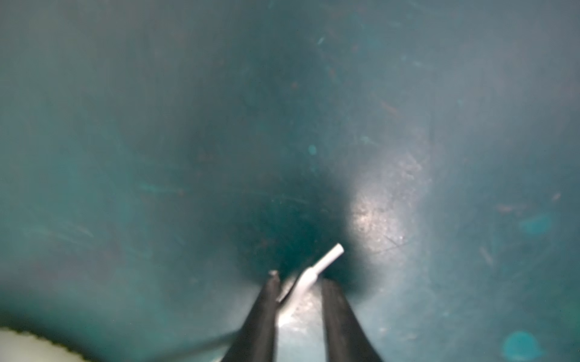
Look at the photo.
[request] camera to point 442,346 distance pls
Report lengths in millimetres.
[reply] Depth: 107 mm.
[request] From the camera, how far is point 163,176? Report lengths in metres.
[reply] 0.093 m.
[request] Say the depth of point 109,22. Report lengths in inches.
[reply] Looks like 3.3 in.
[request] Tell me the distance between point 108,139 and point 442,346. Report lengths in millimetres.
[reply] Close to 190 mm.
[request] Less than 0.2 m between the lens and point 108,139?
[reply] Yes
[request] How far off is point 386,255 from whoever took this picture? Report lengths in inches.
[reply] I'd estimate 3.9 in.
